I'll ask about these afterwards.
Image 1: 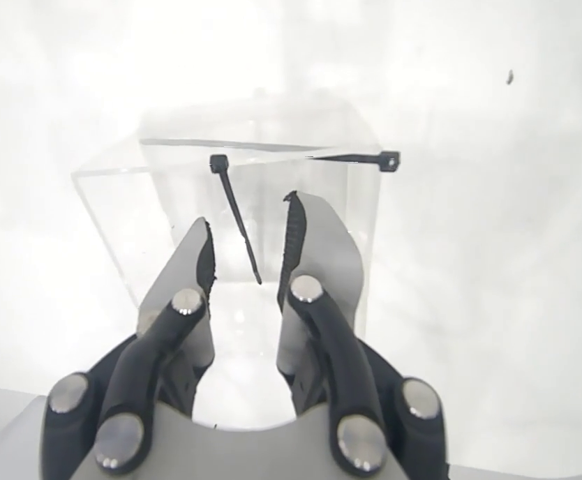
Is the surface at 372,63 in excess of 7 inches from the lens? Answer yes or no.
no

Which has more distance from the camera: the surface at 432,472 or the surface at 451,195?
The surface at 451,195 lies farther out.

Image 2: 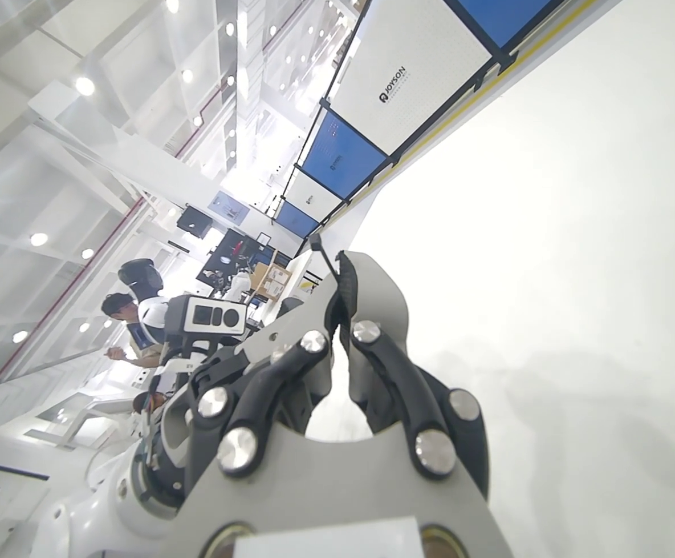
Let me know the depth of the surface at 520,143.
That's 10.7 inches.

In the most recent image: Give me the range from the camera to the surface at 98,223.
Somewhere near 217.9 inches.

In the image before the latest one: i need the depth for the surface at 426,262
6.1 inches.

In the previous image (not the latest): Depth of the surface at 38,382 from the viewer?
Looks like 9.9 inches.

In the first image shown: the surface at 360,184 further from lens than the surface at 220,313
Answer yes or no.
no

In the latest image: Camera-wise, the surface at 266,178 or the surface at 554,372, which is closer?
The surface at 554,372, I think.

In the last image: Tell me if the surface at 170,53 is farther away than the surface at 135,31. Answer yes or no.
yes

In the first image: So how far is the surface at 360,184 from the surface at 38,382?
12.4 inches

